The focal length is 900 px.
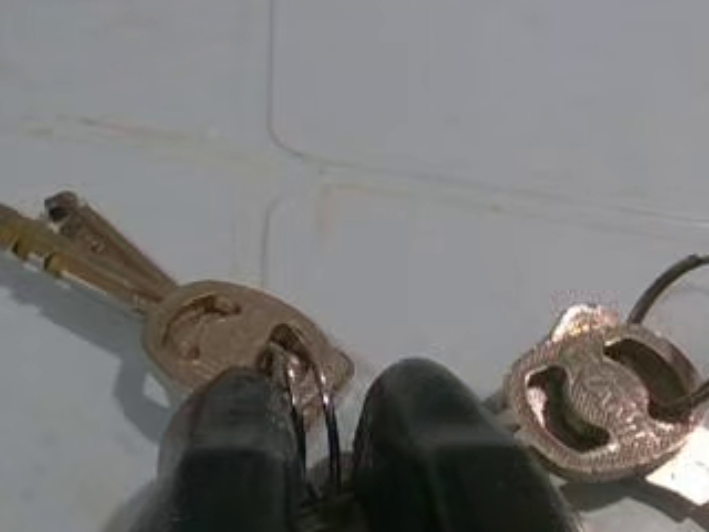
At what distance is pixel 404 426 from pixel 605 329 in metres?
0.051

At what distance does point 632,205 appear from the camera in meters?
0.153

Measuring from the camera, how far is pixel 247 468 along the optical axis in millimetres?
73

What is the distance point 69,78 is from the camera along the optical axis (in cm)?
15.1

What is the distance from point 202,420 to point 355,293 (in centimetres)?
4.8

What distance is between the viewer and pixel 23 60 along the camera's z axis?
0.497ft

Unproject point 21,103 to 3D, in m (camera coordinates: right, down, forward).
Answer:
(-0.054, -0.026, 0.145)

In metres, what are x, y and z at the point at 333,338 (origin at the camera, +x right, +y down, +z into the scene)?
(-0.003, 0.011, 0.132)

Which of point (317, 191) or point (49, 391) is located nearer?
point (49, 391)

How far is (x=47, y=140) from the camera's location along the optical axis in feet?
0.459

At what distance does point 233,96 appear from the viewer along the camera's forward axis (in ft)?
0.508

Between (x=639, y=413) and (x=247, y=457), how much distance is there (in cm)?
6.3

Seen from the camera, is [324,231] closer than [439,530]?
No

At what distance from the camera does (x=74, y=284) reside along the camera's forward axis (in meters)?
0.119

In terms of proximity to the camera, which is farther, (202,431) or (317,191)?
(317,191)

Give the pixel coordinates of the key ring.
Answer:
(315, 389)

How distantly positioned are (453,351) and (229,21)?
0.079m

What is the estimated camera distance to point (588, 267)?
0.141 m

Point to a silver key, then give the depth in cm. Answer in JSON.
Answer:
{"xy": [641, 415], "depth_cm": 11.9}

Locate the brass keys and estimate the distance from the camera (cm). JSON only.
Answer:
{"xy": [138, 289], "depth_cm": 11.8}
